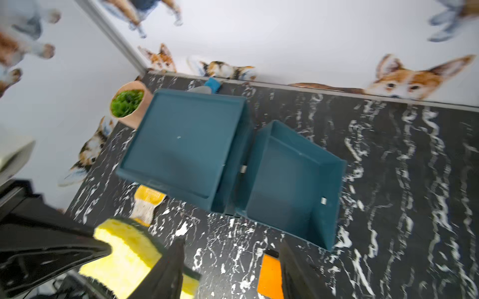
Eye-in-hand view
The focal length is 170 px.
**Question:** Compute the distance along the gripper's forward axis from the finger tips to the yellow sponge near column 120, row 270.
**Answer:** Still 2.8 cm.

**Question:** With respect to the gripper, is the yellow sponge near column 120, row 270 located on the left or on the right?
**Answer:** Confirmed: left.

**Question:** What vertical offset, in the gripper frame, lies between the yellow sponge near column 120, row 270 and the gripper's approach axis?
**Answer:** I'd say 7.2 cm down.

